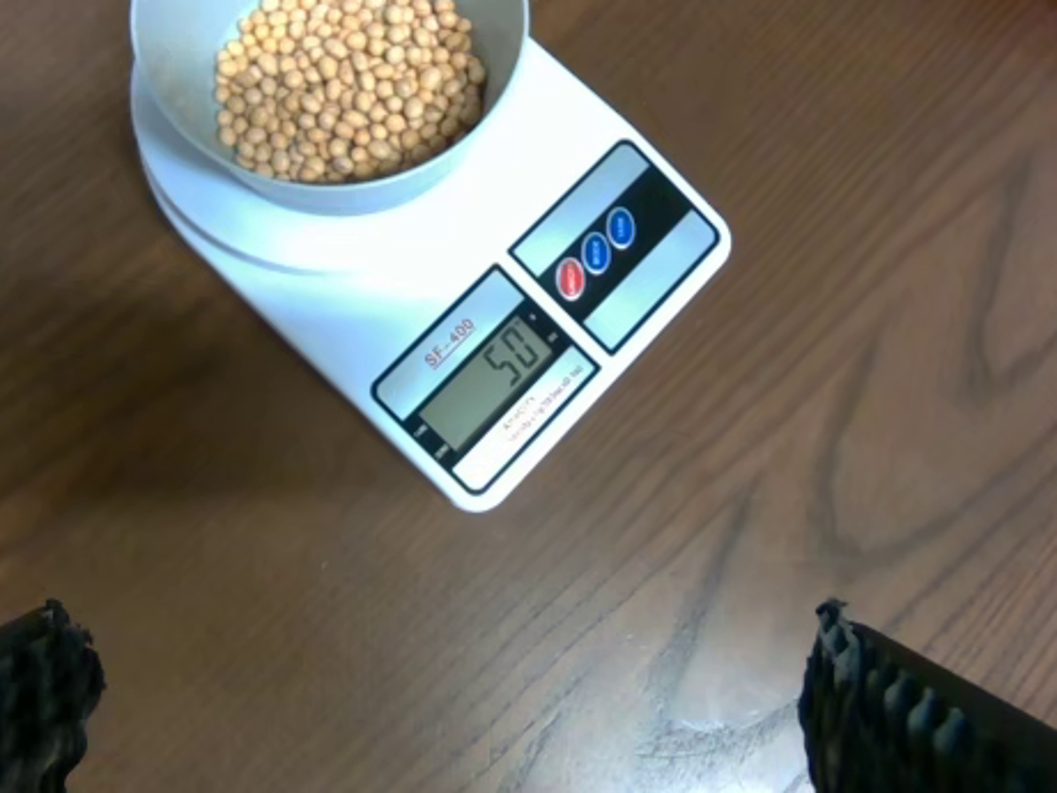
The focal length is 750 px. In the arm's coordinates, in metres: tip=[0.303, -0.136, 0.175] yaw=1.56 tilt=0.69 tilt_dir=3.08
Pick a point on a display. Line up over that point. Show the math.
Display: pixel (513, 355)
Spot straight below the gripper: (433, 603)
Gap right in the image ≈ 0.028 m
Gap up in the image ≈ 0.088 m
Image right, in the arm's axes = (cos(yaw), sin(yaw)) = (cos(1.56), sin(1.56)) = (0.011, 1.000)
Image up, in the arm's axes = (-sin(yaw), cos(yaw)) = (-1.000, 0.011)
Move = gap right × image right + gap up × image up = 0.028 × (0.011, 1.000) + 0.088 × (-1.000, 0.011) = (-0.088, 0.029) m
Goal = tip + move = (0.303, -0.136) + (-0.088, 0.029) = (0.215, -0.107) m
Distance to move = √((-0.088)² + 0.029²) = 0.093 m
Lined up already (within 0.02 m)? 0.093 ≥ 0.02, so no
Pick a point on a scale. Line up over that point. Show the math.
Scale: pixel (474, 304)
Spot straight below the gripper: (433, 603)
Gap right in the image ≈ 0.014 m
Gap up in the image ≈ 0.106 m
Image right, in the arm's axes = (cos(yaw), sin(yaw)) = (cos(1.56), sin(1.56)) = (0.011, 1.000)
Image up, in the arm's axes = (-sin(yaw), cos(yaw)) = (-1.000, 0.011)
Move = gap right × image right + gap up × image up = 0.014 × (0.011, 1.000) + 0.106 × (-1.000, 0.011) = (-0.106, 0.015) m
Goal = tip + move = (0.303, -0.136) + (-0.106, 0.015) = (0.197, -0.121) m
Distance to move = √((-0.106)² + 0.015²) = 0.107 m
Lined up already (within 0.02 m)? 0.107 ≥ 0.02, so no
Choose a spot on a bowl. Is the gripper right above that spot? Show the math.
Bowl: pixel (178, 63)
Spot straight below the gripper: (433, 603)
Gap right in the image ≈ -0.084 m
Gap up in the image ≈ 0.166 m
Image right, in the arm's axes = (cos(yaw), sin(yaw)) = (cos(1.56), sin(1.56)) = (0.011, 1.000)
Image up, in the arm's axes = (-sin(yaw), cos(yaw)) = (-1.000, 0.011)
Move = gap right × image right + gap up × image up = -0.084 × (0.011, 1.000) + 0.166 × (-1.000, 0.011) = (-0.167, -0.082) m
Goal = tip + move = (0.303, -0.136) + (-0.167, -0.082) = (0.136, -0.218) m
Distance to move = √((-0.167)² + (-0.082)²) = 0.186 m
Lined up (within 0.02 m)? 0.186 ≥ 0.02, so no
